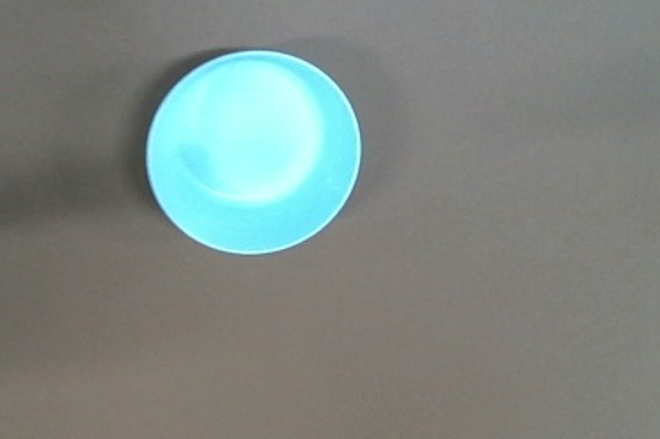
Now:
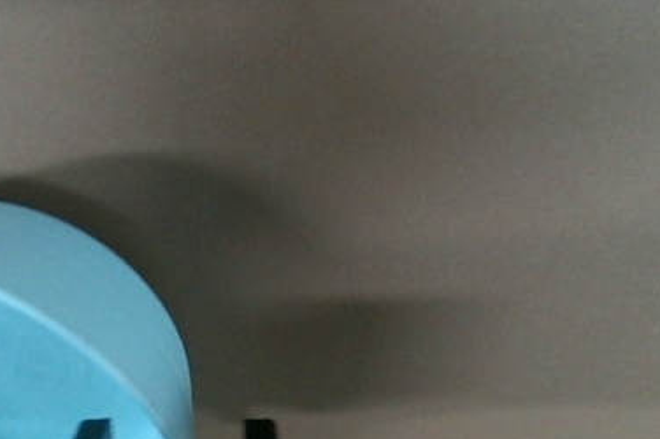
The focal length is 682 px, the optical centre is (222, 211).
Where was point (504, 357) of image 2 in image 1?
[452, 118]
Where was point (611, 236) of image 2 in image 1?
[488, 61]
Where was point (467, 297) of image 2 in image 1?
[439, 91]
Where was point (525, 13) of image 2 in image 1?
out of view
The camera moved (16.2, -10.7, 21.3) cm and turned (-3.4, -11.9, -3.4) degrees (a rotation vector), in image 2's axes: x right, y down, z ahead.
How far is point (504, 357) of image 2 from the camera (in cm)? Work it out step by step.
In image 1: (452, 118)
Lens distortion: small
Without the rotation = (452, 118) rotated by (3.4, 11.9, 3.4) degrees = (635, 85)
Disparity in y = 85 − 357 = -272 px
Pixels from centre = 85 − 211 = -126 px
Depth = (focal length × move down − pixels from centre × move ahead) / disparity = (682 × (-10.7) − (-126) × 21.3) / (-272) = (-7297.4 − (-2683.8)) / (-272) = -4613.6 / (-272) = 17.0 cm
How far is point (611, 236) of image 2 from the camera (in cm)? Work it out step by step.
In image 1: (488, 61)
Lens distortion: small
Without the rotation = (488, 61) rotated by (3.4, 11.9, 3.4) degrees = (686, 21)
Disparity in y = 21 − 236 = -215 px
Pixels from centre = 21 − 211 = -190 px
Depth = (focal length × move down − pixels from centre × move ahead) / disparity = (682 × (-10.7) − (-190) × 21.3) / (-215) = (-7297.4 − (-4047)) / (-215) = -3250.4 / (-215) = 15.1 cm
